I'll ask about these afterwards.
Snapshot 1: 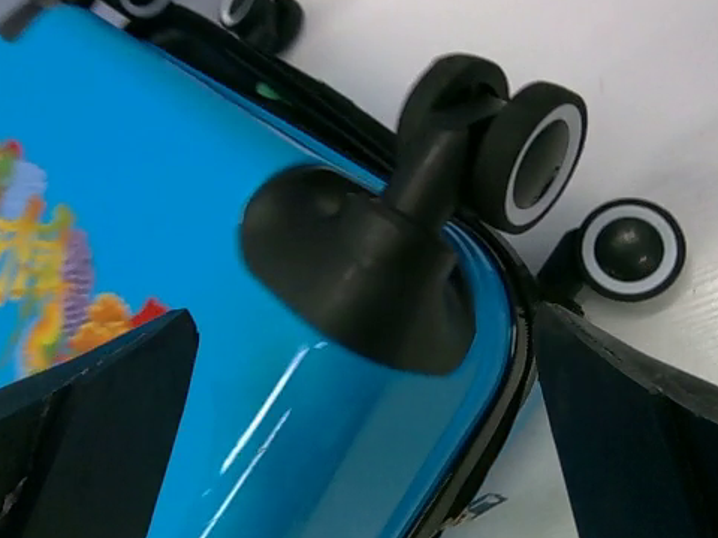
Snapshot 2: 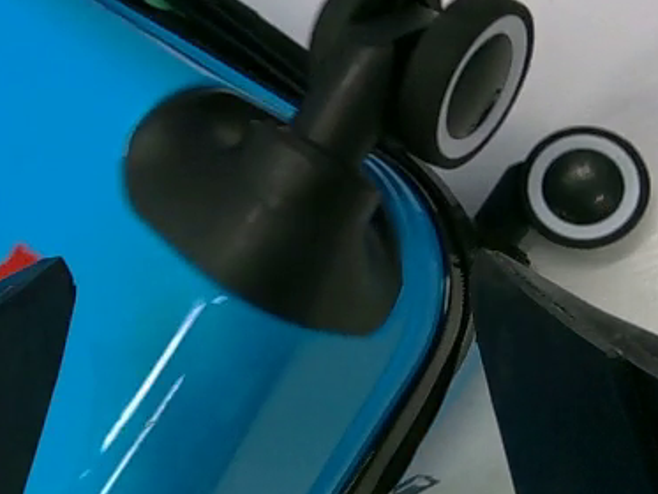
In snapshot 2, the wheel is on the right.
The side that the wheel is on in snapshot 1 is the right.
